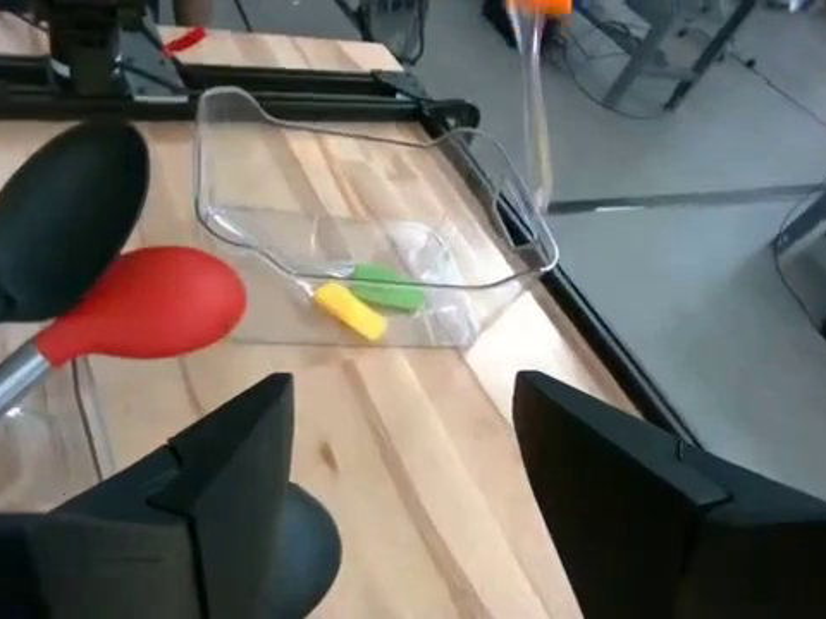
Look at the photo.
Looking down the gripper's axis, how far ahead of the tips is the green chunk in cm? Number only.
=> 28.8
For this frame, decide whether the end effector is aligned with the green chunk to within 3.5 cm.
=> No
